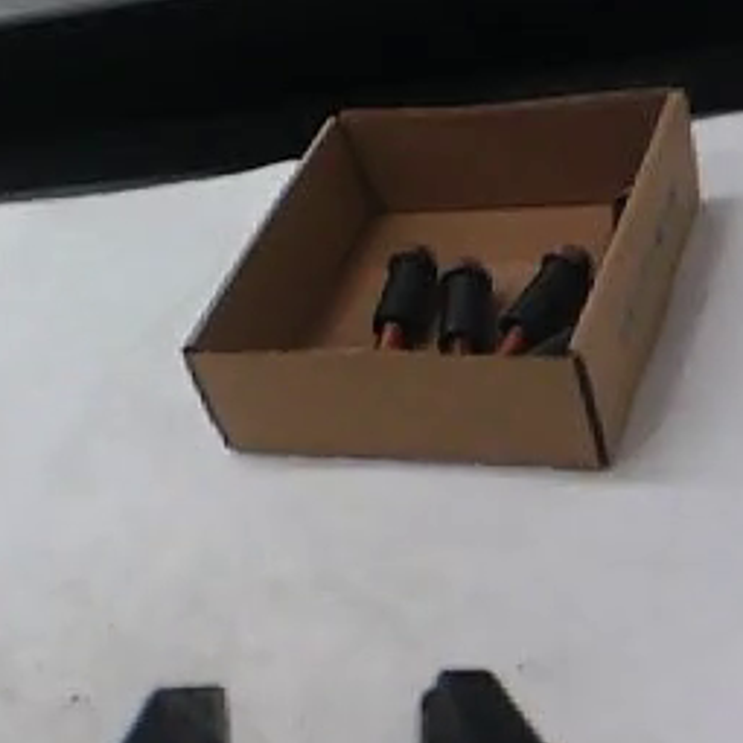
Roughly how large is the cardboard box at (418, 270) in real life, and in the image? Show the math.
Physical size ≈ 16.9 cm
Endpoints: (238, 262), (672, 282)
Size in pixels = √((672 - 238)² + (282 - 262)²) = 434 px
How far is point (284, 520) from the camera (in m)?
0.52
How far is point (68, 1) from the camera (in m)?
0.84
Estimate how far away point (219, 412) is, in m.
0.55
